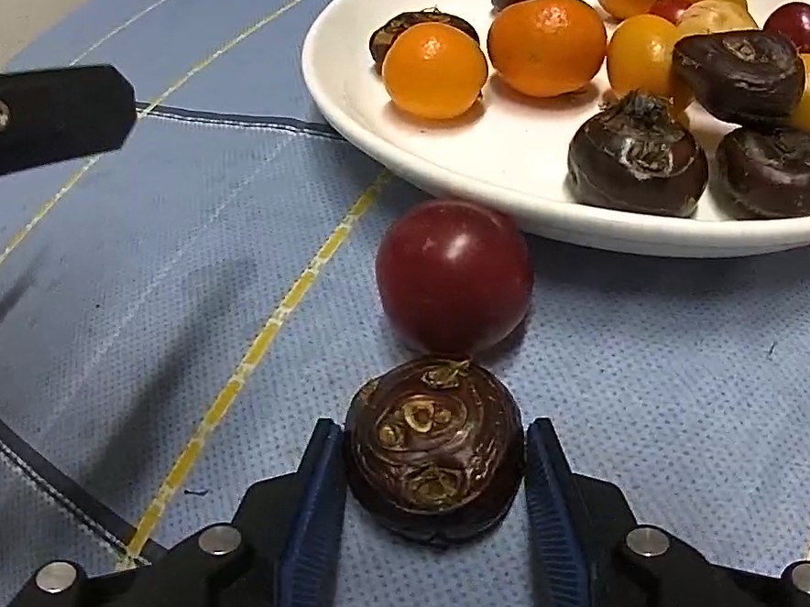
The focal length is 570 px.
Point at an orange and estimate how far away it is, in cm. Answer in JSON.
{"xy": [547, 47], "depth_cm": 18.4}
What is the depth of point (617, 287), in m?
0.16
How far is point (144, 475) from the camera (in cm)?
13.2
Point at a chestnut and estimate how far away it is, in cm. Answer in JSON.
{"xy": [434, 430], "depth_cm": 11.0}
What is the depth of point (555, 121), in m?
0.20
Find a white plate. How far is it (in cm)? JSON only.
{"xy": [501, 157], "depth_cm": 18.7}
